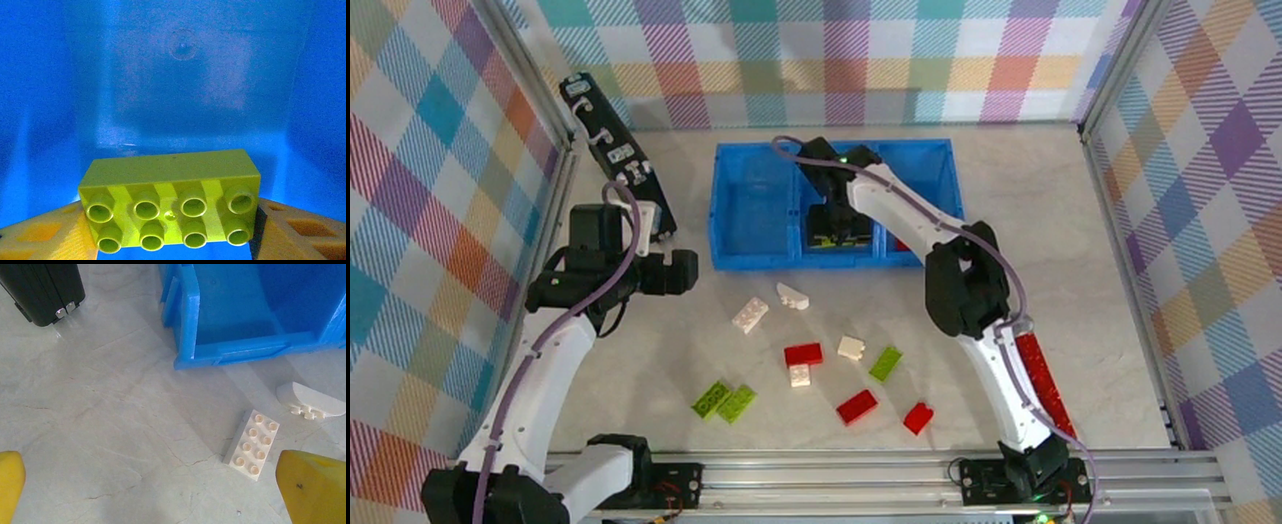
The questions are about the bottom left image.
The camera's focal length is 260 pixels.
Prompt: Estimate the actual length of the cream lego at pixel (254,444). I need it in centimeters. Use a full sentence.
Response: In the real world, the longest dimension of the cream lego at pixel (254,444) is about 6 cm.

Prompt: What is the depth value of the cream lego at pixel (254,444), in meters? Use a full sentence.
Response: In this image, the depth of the cream lego at pixel (254,444) is roughly 0.26 m.

